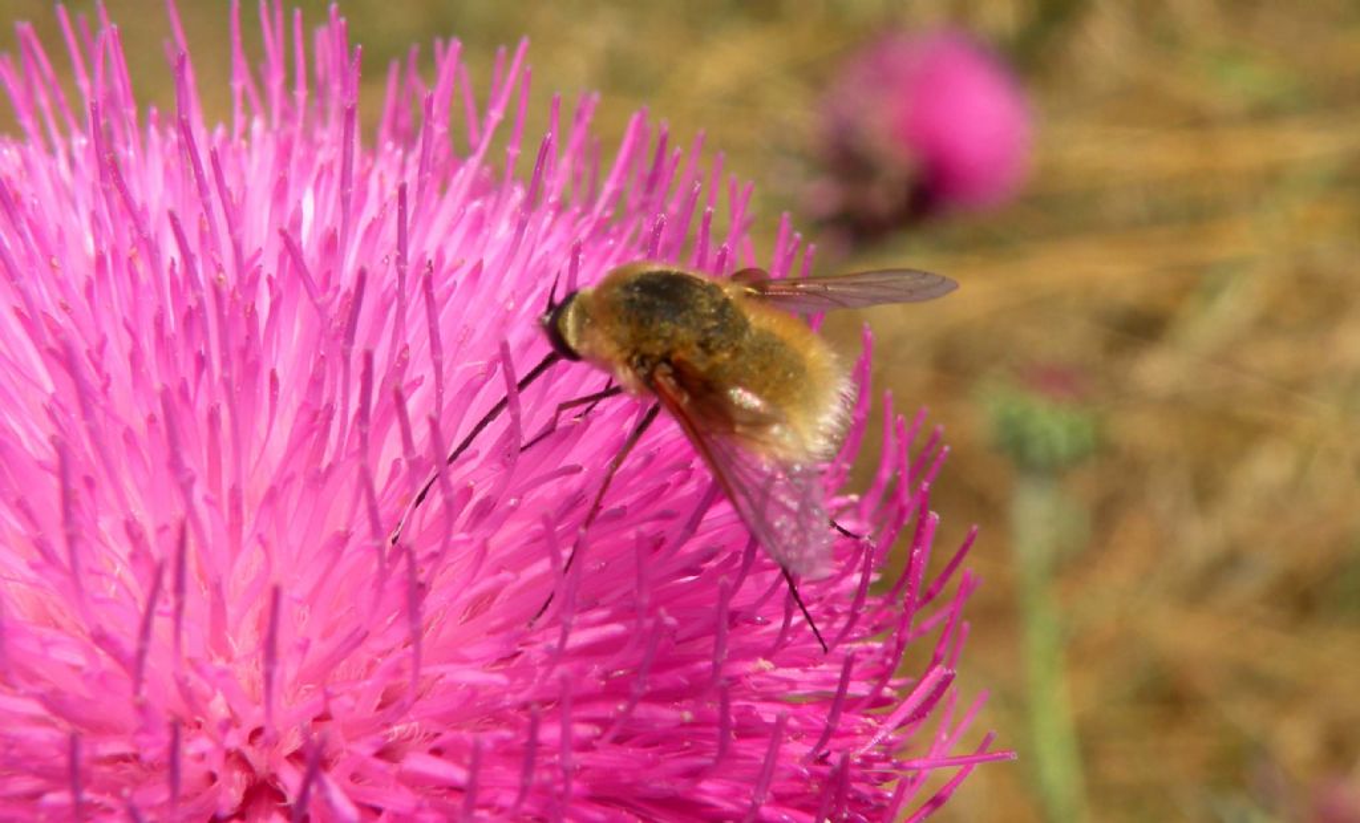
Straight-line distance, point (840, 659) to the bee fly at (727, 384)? around 13 mm
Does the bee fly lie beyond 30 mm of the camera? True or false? true
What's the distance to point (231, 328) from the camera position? around 68 mm
